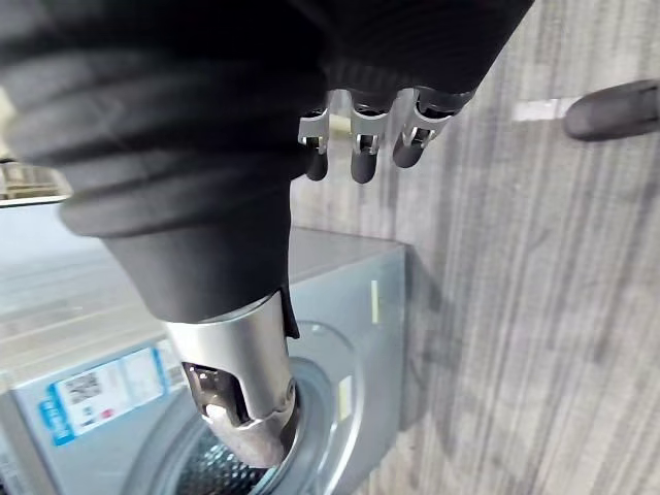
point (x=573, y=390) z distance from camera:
55.1 cm
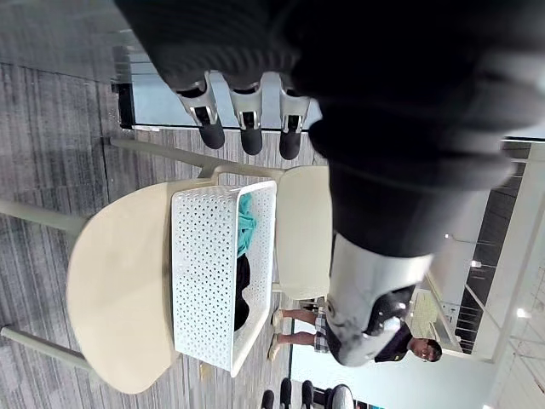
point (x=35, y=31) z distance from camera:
32.4 cm
